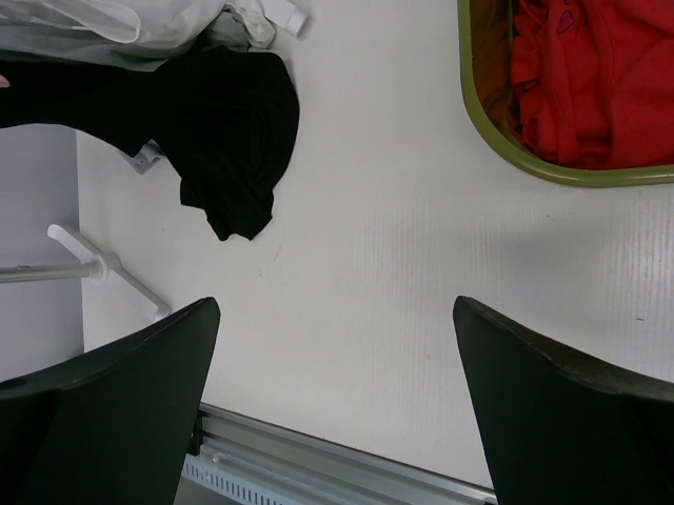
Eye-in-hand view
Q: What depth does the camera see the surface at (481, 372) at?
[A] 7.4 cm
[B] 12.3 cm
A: B
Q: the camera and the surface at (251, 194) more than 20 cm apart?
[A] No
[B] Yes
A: B
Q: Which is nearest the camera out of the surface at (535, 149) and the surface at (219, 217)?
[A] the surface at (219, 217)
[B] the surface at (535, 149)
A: B
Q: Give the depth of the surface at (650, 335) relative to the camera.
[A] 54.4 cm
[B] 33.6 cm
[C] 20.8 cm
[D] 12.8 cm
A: B
